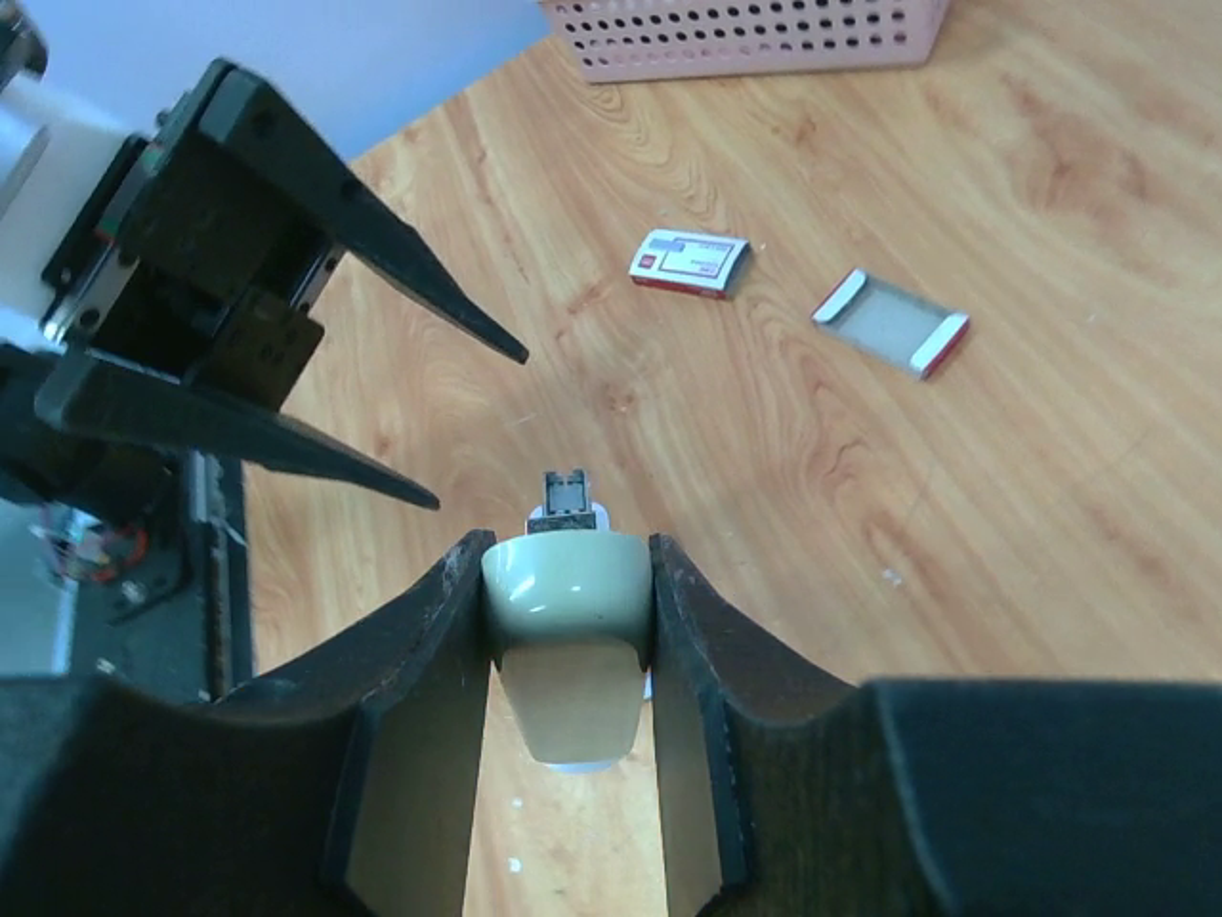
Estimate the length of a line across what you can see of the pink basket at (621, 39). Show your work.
Actual size ≈ 26.7 cm
Edges: (566, 41), (934, 41)
Size in pixels = 934 - 566 = 368 px
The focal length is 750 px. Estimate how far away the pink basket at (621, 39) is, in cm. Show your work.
Distance = focal length · actual size / size in pixels = 750 · 26.7 / 368 = 54.4 cm
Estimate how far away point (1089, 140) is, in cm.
40.6
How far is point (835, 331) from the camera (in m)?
0.406
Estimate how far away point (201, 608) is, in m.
0.494
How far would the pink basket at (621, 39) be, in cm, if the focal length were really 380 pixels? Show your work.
Distance = focal length · actual size / size in pixels = 380 · 26.7 / 368 = 27.6 cm
